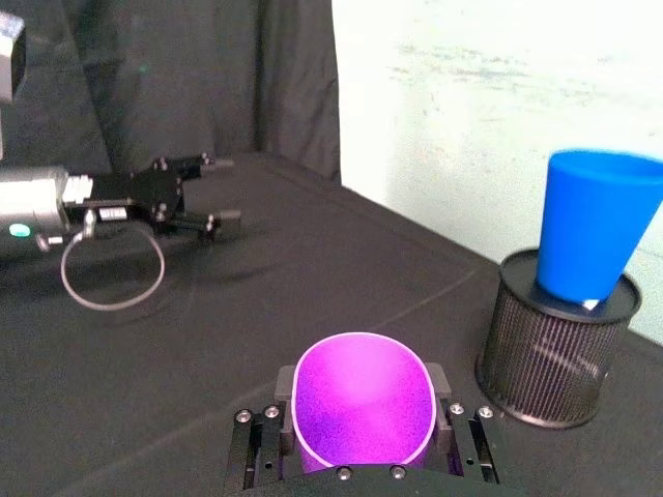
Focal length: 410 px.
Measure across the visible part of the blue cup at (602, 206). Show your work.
Physical span ≈ 9.4 cm
Edges: (592, 300), (608, 151)
Apparent span = √((608 - 592)² + (300 - 151)²) = 150 px
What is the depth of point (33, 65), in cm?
62.2
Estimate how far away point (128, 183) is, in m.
0.37
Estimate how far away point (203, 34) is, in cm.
74.0
